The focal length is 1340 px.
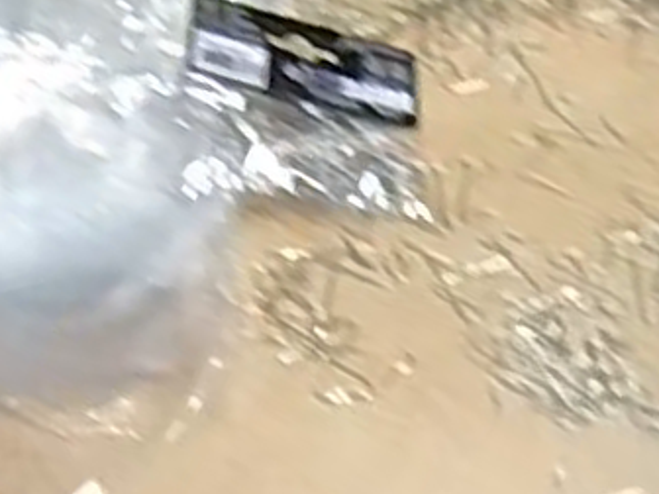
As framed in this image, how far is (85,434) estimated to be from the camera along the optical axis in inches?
16.74

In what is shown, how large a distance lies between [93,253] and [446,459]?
0.144m

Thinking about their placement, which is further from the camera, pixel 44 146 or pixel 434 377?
pixel 44 146

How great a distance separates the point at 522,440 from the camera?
1.426 feet

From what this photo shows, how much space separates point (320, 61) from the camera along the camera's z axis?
1.760 feet

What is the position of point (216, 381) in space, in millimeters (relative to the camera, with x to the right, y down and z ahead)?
(-37, 44, 438)

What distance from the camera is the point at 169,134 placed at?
0.490 m

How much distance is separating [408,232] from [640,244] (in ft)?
0.282

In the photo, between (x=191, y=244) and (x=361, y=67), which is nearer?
(x=191, y=244)

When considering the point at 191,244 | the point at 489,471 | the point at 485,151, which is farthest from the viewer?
the point at 485,151

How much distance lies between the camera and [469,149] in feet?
1.741

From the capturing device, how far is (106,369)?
44.3cm

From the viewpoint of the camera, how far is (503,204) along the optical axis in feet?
1.674

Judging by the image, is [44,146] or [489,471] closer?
[489,471]

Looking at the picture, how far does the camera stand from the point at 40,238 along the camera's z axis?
0.478m

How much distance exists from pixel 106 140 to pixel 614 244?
0.636 ft

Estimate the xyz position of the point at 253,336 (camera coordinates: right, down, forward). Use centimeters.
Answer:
(-2.5, 3.0, 45.1)

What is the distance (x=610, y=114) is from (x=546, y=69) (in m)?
0.037

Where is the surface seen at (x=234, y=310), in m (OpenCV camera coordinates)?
(-0.032, 0.022, 0.455)

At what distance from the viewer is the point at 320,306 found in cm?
47.0

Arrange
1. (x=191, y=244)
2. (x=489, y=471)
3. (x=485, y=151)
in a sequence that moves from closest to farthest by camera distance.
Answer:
1. (x=489, y=471)
2. (x=191, y=244)
3. (x=485, y=151)

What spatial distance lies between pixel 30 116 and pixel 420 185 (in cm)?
15.0

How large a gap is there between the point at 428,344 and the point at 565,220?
0.084m
